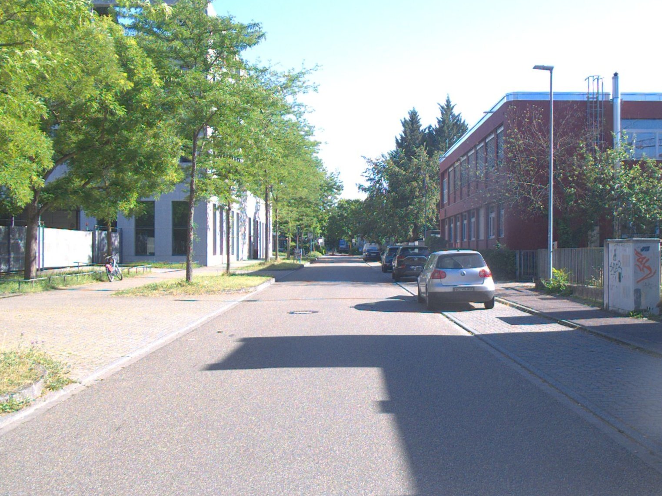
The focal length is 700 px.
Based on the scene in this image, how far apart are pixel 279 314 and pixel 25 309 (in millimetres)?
6190

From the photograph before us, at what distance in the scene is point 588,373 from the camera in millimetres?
8655

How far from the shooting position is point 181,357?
33.6 feet

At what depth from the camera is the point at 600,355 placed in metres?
9.96

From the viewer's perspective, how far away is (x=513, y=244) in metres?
34.7

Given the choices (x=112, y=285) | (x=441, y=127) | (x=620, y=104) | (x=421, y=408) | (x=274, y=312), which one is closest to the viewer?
(x=421, y=408)

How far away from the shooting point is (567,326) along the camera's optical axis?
1346 cm

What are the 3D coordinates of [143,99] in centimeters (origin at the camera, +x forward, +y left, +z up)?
(2248, 590, 447)

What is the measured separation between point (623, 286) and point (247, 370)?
9648mm

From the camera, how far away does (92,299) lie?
20.9m

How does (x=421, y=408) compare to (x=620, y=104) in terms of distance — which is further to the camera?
(x=620, y=104)

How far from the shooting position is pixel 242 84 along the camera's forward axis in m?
22.3

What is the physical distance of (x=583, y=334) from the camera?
1230 cm

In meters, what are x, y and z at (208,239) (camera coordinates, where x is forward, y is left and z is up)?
(51.71, 8.90, 0.55)

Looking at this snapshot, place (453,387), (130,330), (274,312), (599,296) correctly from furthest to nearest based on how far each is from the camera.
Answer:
(599,296) → (274,312) → (130,330) → (453,387)

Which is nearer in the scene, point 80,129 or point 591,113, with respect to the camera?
point 80,129

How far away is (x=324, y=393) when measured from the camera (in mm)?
7642

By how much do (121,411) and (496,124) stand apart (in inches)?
1312

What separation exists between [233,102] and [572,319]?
11555 millimetres

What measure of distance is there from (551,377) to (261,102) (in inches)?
634

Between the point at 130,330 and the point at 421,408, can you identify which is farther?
the point at 130,330

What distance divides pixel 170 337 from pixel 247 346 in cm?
229

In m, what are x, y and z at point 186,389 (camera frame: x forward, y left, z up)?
(7.89, 1.60, -1.50)
